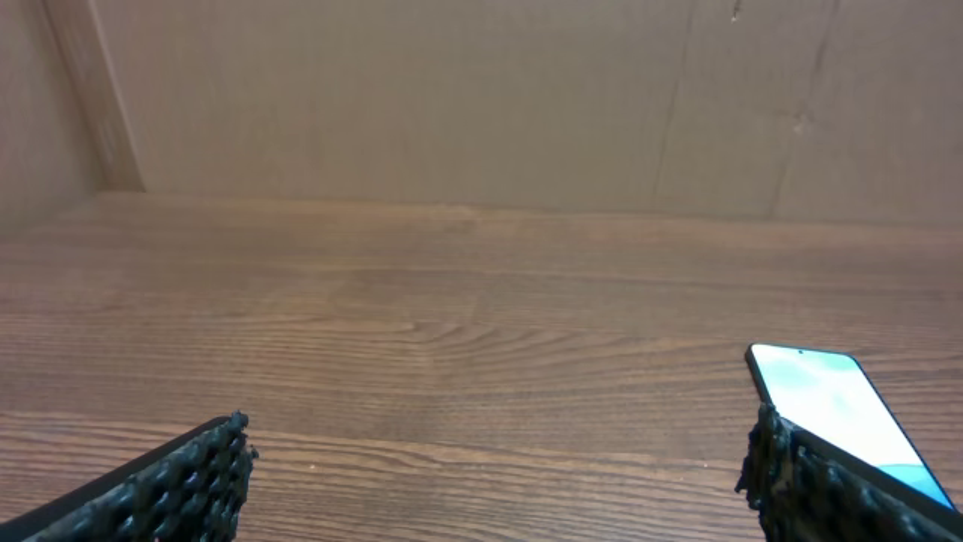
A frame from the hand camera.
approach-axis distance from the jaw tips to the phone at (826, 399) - 185 millimeters
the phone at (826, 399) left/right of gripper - right
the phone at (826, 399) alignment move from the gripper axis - 232 millimeters to the right and 148 millimeters down
